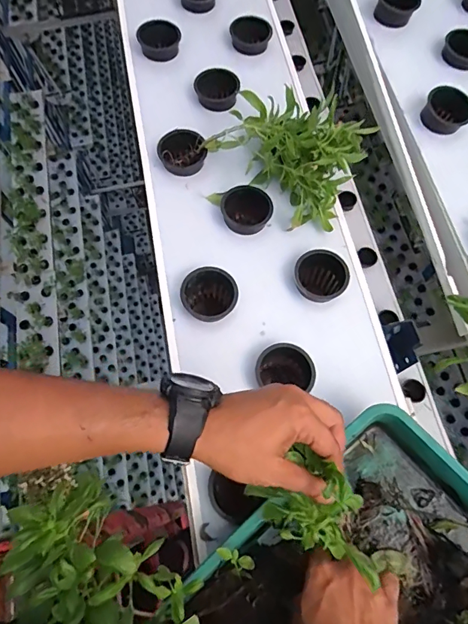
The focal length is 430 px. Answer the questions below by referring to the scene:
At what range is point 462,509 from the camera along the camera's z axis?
0.497 meters

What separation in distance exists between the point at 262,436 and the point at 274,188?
1.472 ft

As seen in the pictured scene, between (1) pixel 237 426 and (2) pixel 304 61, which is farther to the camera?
(2) pixel 304 61

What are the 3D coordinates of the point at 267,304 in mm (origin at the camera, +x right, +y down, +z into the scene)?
(48, -11, 605)

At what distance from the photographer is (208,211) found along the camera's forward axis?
656 millimetres

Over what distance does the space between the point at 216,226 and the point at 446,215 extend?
0.346m

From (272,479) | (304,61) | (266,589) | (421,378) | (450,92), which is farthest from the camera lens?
(304,61)

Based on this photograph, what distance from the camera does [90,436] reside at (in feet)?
1.002

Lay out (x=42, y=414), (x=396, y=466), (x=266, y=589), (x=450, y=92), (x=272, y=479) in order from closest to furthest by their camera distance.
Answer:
(x=42, y=414)
(x=272, y=479)
(x=266, y=589)
(x=396, y=466)
(x=450, y=92)

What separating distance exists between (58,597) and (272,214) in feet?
1.720

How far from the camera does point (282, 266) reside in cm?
62.1

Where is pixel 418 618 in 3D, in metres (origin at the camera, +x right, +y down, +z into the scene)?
(0.195, 0.324, 0.450)

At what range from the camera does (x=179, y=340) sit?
0.591 m

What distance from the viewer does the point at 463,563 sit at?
1.458 feet

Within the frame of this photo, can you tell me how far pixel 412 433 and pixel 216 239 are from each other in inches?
14.54

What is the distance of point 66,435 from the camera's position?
0.302m

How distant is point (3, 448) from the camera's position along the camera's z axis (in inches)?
11.44

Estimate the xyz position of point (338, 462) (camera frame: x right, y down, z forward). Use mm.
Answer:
(83, 120, 340)

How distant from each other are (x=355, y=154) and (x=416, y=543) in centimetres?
49.8

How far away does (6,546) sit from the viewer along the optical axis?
23.87 inches

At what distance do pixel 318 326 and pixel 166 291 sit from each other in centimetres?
21.9

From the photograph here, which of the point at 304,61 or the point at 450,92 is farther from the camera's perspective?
the point at 304,61
